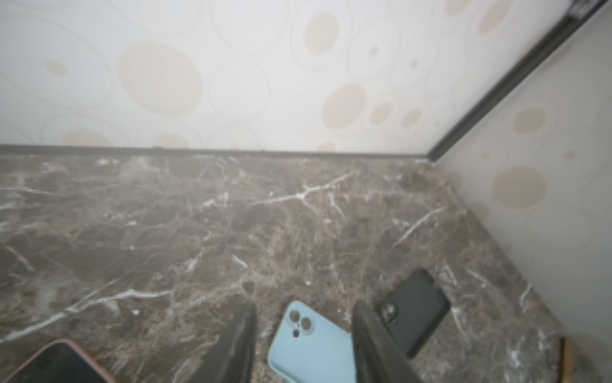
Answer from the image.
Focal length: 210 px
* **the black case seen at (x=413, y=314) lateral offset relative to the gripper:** 0.180 meters to the right
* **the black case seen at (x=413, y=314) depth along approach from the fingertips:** 0.160 meters
